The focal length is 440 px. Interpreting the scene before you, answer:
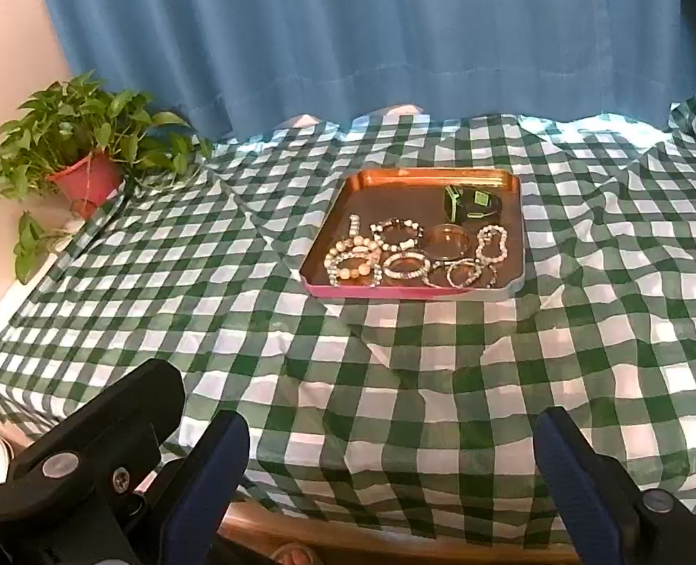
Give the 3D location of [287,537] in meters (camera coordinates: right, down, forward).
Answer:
(-0.128, 0.493, 0.742)

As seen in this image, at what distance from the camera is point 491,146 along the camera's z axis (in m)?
0.662

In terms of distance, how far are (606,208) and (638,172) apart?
12.6cm

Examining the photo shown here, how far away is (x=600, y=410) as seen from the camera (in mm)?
299

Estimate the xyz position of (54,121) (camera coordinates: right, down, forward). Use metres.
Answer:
(-0.562, -0.304, 0.650)

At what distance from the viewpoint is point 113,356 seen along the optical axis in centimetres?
49.0

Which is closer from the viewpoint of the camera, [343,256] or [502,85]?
[343,256]

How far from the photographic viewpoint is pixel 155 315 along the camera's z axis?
529 millimetres

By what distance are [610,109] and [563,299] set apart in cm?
46.2

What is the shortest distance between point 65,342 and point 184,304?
213mm

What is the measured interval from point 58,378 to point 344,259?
0.417 metres

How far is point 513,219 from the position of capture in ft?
1.689

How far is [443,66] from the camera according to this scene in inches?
25.91

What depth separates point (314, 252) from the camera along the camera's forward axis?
0.531 meters

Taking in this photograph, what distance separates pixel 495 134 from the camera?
0.676 meters

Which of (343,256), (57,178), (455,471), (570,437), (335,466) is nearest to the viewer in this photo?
(570,437)

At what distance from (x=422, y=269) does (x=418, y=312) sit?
56mm

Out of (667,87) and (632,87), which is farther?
(632,87)

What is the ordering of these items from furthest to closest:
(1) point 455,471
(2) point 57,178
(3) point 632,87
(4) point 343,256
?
(2) point 57,178 > (3) point 632,87 > (4) point 343,256 > (1) point 455,471

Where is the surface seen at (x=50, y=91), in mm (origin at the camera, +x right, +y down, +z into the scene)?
(-614, -387, 676)

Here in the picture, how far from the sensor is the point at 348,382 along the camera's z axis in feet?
1.291

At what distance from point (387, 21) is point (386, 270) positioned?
498 millimetres
